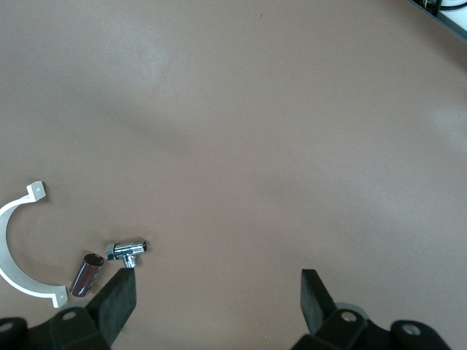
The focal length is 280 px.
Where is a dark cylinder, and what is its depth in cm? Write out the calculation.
Location: (93, 262)
Edge pixels: (75, 296), (96, 254)
Apparent size = sqrt((96 - 75)^2 + (296 - 254)^2) = 47 px
Actual size: about 6.9 cm
Depth = focal length * actual size / apparent size = 280 * 6.9 / 47 = 41.1 cm
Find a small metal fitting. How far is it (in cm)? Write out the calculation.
Location: (127, 251)
Edge pixels: (106, 257), (139, 254)
Apparent size = sqrt((139 - 106)^2 + (257 - 254)^2) = 33 px
Actual size: about 5.0 cm
Depth = focal length * actual size / apparent size = 280 * 5.0 / 33 = 42.4 cm
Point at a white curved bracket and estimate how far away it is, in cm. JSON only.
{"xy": [23, 278], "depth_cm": 44.8}
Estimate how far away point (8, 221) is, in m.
0.44
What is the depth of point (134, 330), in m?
0.47
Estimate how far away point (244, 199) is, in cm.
42.4
